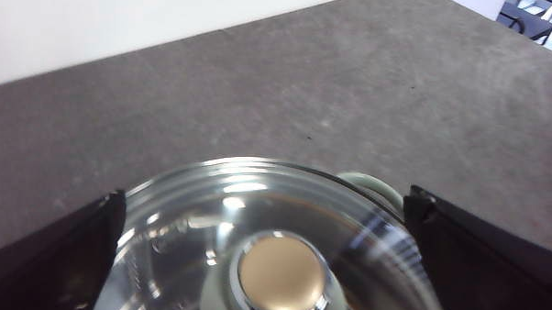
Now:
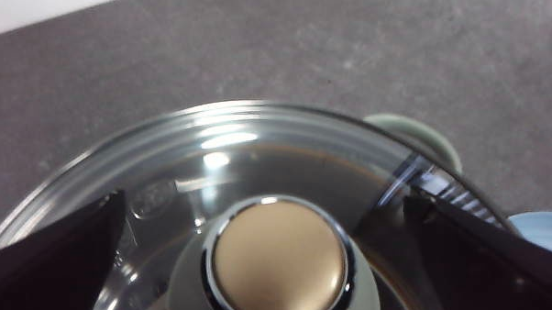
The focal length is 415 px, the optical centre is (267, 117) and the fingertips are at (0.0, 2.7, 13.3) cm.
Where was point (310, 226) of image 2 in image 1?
[303, 253]
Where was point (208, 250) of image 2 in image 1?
[234, 264]
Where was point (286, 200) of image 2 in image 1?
[287, 235]
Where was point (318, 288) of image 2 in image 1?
[307, 294]
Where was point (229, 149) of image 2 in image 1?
[234, 196]
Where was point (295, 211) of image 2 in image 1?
[294, 242]
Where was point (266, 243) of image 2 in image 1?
[274, 262]
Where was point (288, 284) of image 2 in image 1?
[288, 290]
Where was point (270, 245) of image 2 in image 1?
[277, 264]
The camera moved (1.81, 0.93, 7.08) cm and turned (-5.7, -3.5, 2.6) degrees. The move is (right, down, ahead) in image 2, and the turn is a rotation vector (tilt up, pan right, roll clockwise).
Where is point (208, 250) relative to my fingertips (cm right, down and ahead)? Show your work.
In image 1: (234, 264)
Lens distortion: small
Corrected for the turn = (234, 264) rotated by (5.7, 3.5, -2.6) degrees = (266, 219)
Shift in x = 266 - 208 = 58 px
Pixels from centre = 266 - 267 = -1 px
Depth = (focal length * move right - pixels from centre * move ahead) / shift = (415 * 1.81 - (-1) * 7.08) / 58 = (751.15 - (-7.08)) / 58 = 758.23 / 58 = 13.1 cm
Right of the camera = (x - centre x) * depth / focal length = (208 - 267) * 13.1 / 415 = -1.9 cm
Down from the camera = (y - centre y) * depth / focal length = (250 - 117) * 13.1 / 415 = 4.2 cm
Offset = (right, down, depth) - fingertips = (-1.9, 4.2, 13.1) - (0.0, 2.7, 13.3) = (-1.9, 1.5, -0.2) cm
Between the fingers? maybe
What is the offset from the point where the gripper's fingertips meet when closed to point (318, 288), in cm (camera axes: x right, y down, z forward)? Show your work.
In image 1: (307, 294)
Lens distortion: small
Corrected for the turn = (307, 294) rotated by (5.7, 3.5, -2.6) degrees = (338, 246)
Shift in y = 246 - 288 = -42 px
Pixels from centre = 246 - 117 = 129 px
Depth = (focal length * move down - pixels from centre * move ahead) / shift = (415 * 0.93 - 129 * 7.08) / (-42) = (385.95 - 913.32) / (-42) = -527.37 / (-42) = 12.6 cm
Right of the camera = (x - centre x) * depth / focal length = (318 - 267) * 12.6 / 415 = 1.5 cm
Down from the camera = (y - centre y) * depth / focal length = (288 - 117) * 12.6 / 415 = 5.2 cm
Offset = (right, down, depth) - fingertips = (1.5, 5.2, 12.6) - (0.0, 2.7, 13.3) = (1.5, 2.5, -0.7) cm
Between the fingers? no
